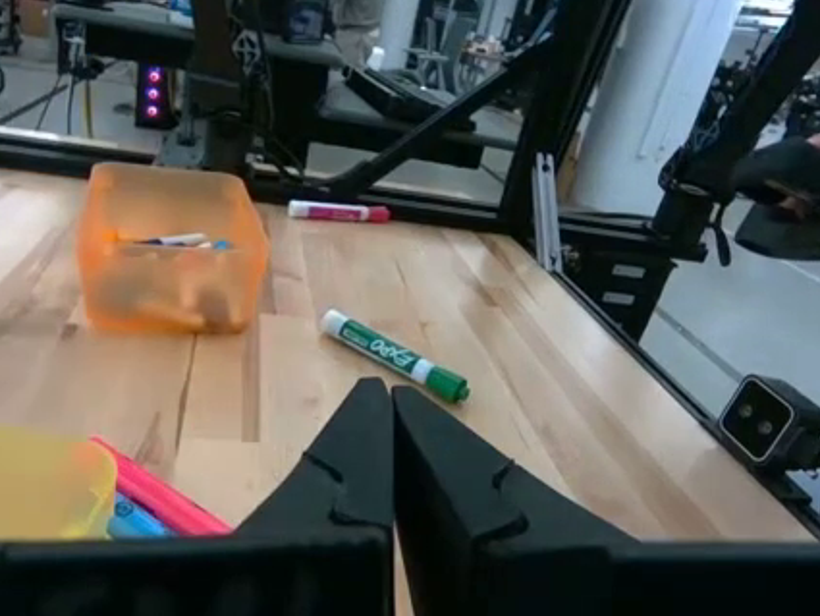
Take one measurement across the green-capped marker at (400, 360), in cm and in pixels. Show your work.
True size ≈ 12.1 cm
Edges: (322, 318), (467, 396)
Size in the image = √((467 − 322)² + (396 − 318)²) = 165 px
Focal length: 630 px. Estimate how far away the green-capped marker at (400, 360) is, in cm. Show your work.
Depth = focal length × true size / size in the image = 630 × 12.1 / 165 = 46.2 cm
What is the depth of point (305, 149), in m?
1.03
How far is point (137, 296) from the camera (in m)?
0.42
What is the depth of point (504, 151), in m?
0.91
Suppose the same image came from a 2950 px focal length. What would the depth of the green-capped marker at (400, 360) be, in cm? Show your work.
Depth = focal length × true size / size in the image = 2950 × 12.1 / 165 = 216.3 cm
